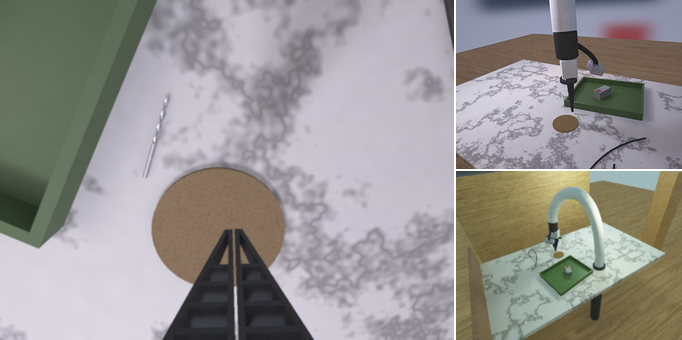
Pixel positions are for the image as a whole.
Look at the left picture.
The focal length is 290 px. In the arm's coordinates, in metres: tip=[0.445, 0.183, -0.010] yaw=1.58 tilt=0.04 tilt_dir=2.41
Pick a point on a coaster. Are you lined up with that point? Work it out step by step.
Coaster: pixel (211, 212)
Spot straight below the gripper: (230, 197)
Gap right in the picture: about -0.013 m
Gap up in the picture: about -0.010 m
Picture right, in the arm's axes = (cos(yaw), sin(yaw)) = (cos(1.58), sin(1.58)) = (-0.009, 1.000)
Picture up, in the arm's axes = (-sin(yaw), cos(yaw)) = (-1.000, -0.009)
Move = gap right * picture right + gap up * picture up = -0.013 * (-0.009, 1.000) + (-0.010) * (-1.000, -0.009) = (0.010, -0.013) m
Target = tip + move = (0.445, 0.183) + (0.010, -0.013) = (0.455, 0.170) m
Length of the move = sqrt(0.010^2 + (-0.013)^2) = 0.016 m
Lined up (within 0.02 m)? 0.016 < 0.02, so yes
